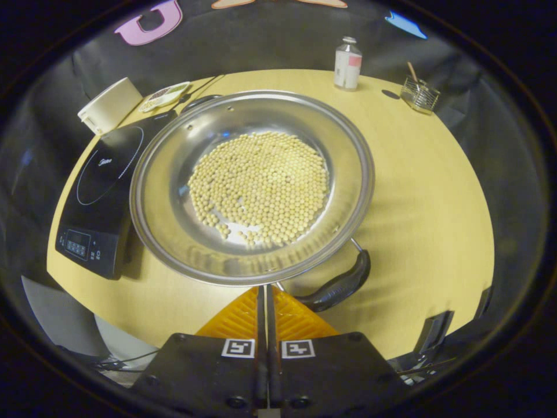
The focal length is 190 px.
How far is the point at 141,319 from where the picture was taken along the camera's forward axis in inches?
6.60

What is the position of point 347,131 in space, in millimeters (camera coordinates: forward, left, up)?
(197, -84, 106)

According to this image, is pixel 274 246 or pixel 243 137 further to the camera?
pixel 243 137

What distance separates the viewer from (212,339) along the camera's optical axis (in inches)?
2.41

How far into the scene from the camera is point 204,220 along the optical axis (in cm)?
21.7

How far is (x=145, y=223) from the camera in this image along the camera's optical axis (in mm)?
163

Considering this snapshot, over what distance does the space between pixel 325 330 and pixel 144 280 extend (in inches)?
9.77

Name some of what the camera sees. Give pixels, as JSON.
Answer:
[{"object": "induction cooktop", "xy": [98, 192]}, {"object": "handle", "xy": [339, 284]}]

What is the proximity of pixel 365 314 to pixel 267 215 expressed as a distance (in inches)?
7.21

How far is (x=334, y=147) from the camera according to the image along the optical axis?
222 millimetres

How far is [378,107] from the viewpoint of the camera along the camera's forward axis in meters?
0.334

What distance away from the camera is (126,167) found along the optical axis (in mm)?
213

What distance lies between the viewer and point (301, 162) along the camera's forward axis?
24.4 cm

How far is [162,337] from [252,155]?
1.069 ft

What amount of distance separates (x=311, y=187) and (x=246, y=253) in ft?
0.393

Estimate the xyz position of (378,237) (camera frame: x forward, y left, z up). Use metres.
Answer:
(0.210, -0.128, -0.040)

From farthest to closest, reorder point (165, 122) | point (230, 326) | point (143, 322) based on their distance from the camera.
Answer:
point (165, 122) → point (143, 322) → point (230, 326)

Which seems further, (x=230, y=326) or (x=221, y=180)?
(x=221, y=180)
